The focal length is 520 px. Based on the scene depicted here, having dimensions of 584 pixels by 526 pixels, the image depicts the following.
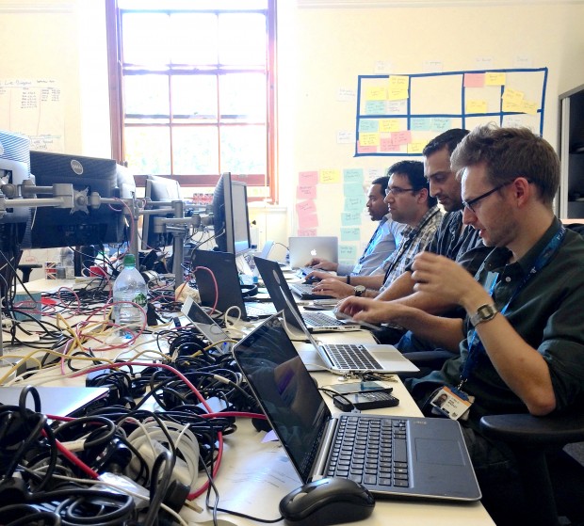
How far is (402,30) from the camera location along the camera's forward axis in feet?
12.6

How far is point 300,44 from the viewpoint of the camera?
12.7 feet

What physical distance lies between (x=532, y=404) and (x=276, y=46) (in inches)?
151

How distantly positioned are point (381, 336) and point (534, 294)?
86 centimetres

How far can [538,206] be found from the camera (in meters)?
1.23

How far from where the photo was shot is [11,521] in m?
0.52

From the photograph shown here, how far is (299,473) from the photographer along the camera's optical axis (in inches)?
27.1

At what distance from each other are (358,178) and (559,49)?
5.76 feet

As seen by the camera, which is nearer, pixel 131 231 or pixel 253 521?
pixel 253 521

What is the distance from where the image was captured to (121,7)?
4207mm

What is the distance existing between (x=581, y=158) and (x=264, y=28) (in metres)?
2.68

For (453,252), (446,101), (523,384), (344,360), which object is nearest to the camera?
(523,384)

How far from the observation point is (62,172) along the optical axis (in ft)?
6.02

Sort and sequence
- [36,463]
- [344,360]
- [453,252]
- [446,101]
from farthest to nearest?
[446,101] > [453,252] > [344,360] > [36,463]

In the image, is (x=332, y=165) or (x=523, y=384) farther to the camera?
(x=332, y=165)

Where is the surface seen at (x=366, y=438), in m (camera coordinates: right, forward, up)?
(0.13, 0.87, -0.30)

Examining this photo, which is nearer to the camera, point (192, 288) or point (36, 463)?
point (36, 463)

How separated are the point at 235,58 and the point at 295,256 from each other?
5.81 ft

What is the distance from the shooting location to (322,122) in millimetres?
3916

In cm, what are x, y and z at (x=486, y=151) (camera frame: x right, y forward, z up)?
(49, 129, 28)

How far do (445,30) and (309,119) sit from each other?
3.90 ft

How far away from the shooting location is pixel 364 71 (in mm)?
3869

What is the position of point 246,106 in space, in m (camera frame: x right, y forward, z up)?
(-0.38, 4.28, 1.30)
